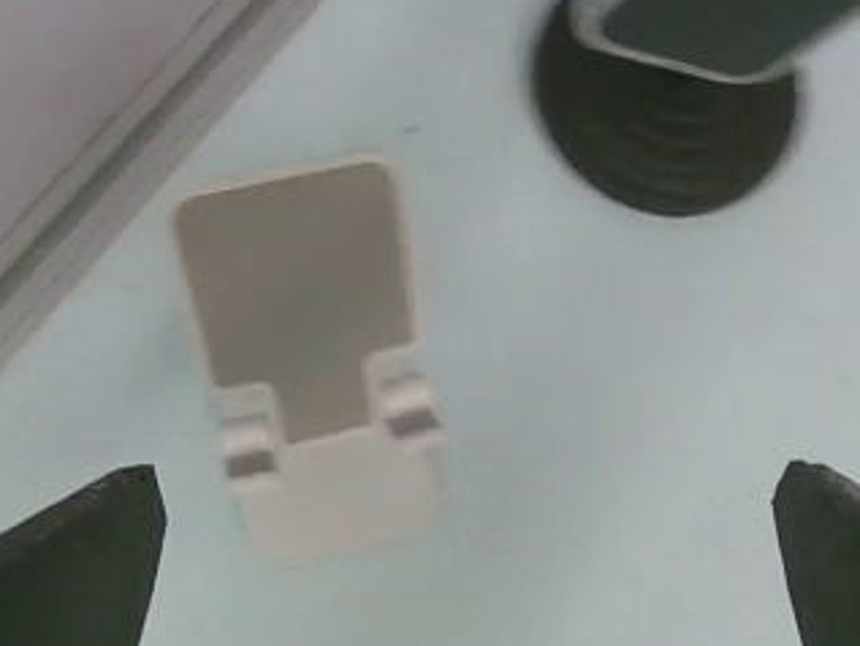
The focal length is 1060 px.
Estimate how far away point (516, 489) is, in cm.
38.8
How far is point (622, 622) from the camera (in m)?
0.379
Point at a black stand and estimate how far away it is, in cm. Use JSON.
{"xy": [671, 142], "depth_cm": 41.8}
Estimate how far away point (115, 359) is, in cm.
38.1
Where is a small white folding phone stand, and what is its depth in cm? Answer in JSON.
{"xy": [297, 256], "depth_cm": 29.2}
